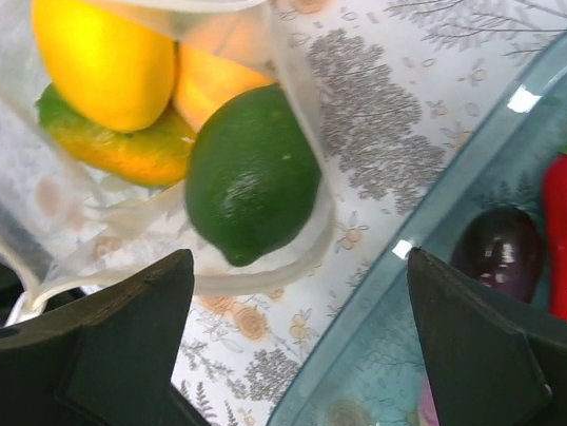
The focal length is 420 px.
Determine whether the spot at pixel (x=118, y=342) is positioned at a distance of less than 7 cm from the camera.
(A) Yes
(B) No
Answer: B
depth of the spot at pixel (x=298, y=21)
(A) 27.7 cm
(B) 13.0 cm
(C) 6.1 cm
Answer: A
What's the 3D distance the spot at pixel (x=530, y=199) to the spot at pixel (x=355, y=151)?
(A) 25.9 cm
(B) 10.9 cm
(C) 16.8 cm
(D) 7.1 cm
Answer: B
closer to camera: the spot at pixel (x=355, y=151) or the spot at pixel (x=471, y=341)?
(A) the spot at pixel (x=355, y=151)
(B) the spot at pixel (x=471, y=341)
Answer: B
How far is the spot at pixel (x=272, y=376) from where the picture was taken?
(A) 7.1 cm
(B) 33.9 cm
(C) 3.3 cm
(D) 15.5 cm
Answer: B
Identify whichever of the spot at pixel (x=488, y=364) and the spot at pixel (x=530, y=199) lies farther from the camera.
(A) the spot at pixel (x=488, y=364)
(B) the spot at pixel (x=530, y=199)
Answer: B
